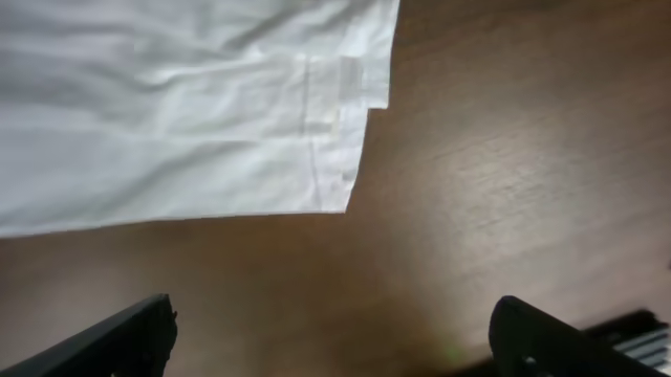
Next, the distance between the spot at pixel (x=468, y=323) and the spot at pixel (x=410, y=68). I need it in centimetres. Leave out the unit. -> 24.0
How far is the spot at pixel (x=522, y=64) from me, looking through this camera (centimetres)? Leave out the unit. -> 23.5
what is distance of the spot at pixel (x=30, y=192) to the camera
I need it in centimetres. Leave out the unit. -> 22.6
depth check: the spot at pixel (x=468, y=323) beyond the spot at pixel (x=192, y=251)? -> Yes.
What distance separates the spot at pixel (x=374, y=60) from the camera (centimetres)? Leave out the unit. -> 21.8
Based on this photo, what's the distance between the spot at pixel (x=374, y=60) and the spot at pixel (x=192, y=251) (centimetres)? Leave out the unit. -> 19.1
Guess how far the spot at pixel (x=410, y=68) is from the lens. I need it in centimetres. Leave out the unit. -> 22.7
